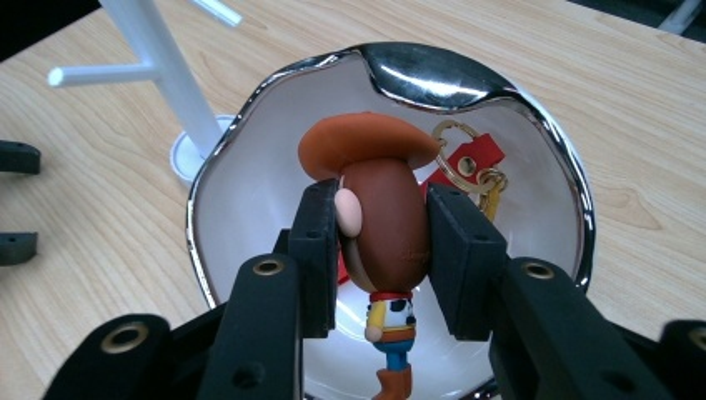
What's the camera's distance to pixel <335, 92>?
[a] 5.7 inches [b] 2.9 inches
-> a
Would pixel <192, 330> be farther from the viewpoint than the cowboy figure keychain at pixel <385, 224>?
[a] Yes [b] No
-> b
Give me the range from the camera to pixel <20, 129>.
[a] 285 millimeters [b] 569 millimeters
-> a
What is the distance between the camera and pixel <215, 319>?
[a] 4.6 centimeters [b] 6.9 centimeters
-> b
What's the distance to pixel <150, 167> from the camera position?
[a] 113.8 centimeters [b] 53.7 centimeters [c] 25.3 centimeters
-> c
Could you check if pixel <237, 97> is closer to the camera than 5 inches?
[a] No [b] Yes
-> a
